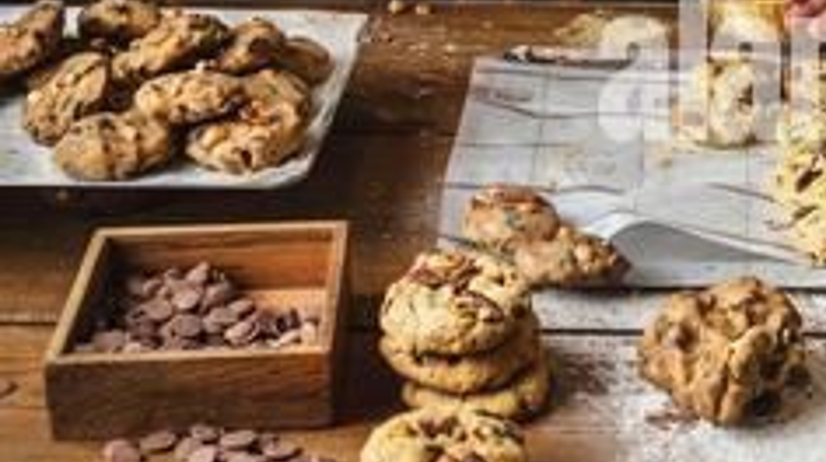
The wooden box seen at 204,369 has a depth from the camera of 1.51 m.
The chocolate chip cookie seen at 726,351 has a width of 0.09 m.
The estimated depth of the chocolate chip cookie seen at 726,351 from the camera is 1.54 m.
